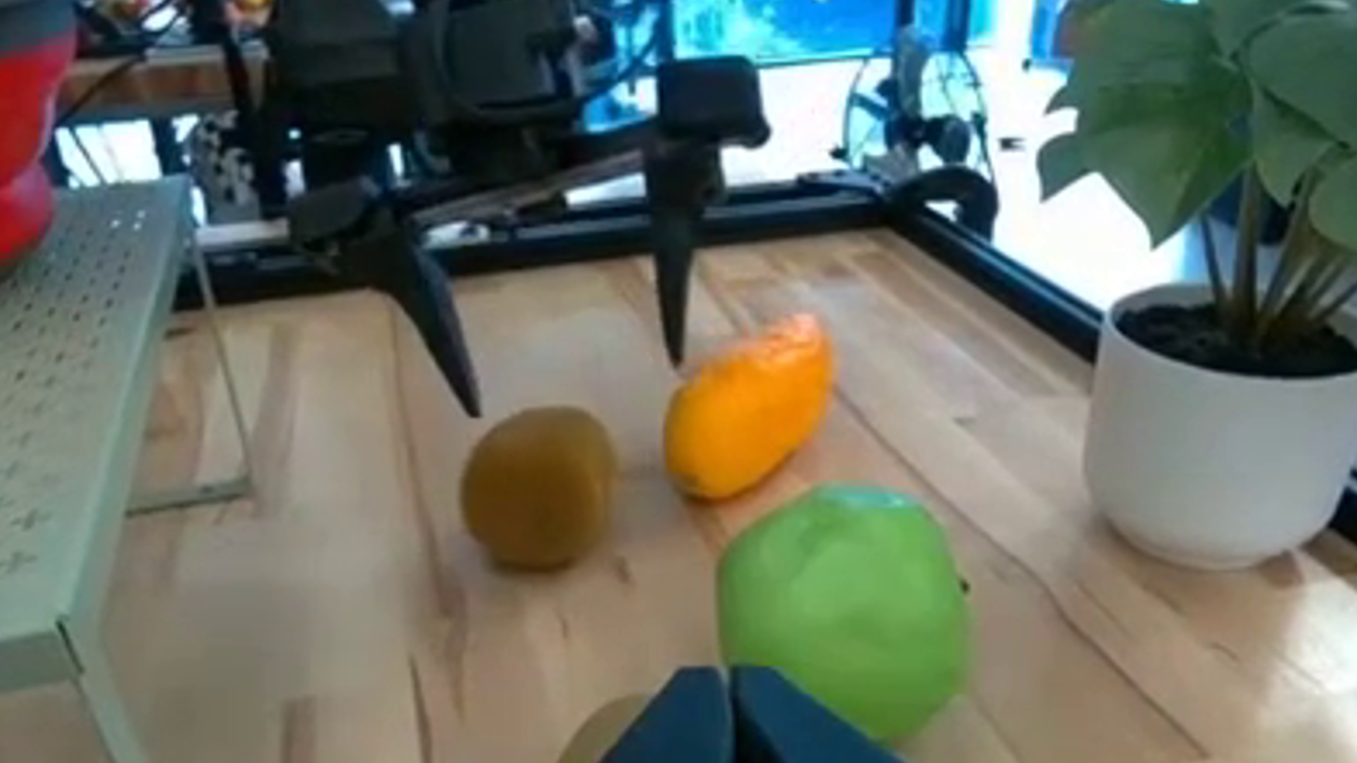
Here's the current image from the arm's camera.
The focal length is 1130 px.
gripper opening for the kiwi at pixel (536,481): 0.059 m
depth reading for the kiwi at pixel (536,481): 0.422 m
